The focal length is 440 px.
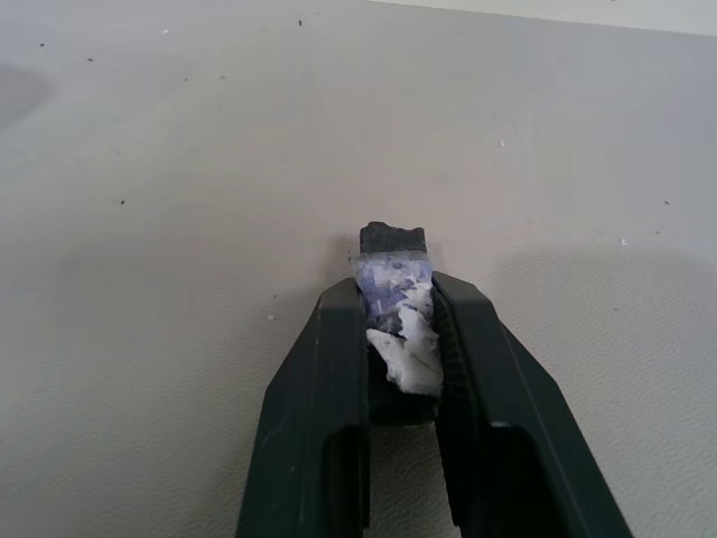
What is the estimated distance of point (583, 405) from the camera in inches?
3.65

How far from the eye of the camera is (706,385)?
0.317ft

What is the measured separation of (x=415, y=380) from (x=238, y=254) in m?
0.064

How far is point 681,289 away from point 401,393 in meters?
0.089

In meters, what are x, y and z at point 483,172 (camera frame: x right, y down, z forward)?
(0.042, -0.031, 0.142)

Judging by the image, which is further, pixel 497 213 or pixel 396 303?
pixel 497 213

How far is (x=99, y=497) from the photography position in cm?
8.1

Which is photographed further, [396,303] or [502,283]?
[502,283]

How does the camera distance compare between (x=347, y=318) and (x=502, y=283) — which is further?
(x=502, y=283)

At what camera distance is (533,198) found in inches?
5.32

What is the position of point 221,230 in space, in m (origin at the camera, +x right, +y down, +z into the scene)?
(-0.037, -0.011, 0.124)

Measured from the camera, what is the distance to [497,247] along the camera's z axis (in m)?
0.121

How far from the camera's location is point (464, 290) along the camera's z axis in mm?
83

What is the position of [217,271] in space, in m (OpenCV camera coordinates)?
(-0.035, 0.001, 0.114)

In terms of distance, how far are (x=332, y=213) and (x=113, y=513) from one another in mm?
87

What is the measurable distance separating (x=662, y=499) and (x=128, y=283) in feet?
0.410

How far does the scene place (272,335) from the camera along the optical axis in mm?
103

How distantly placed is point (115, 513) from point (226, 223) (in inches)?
2.92

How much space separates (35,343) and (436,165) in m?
0.121

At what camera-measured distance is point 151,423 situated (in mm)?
89

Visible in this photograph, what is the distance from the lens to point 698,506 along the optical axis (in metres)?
0.081
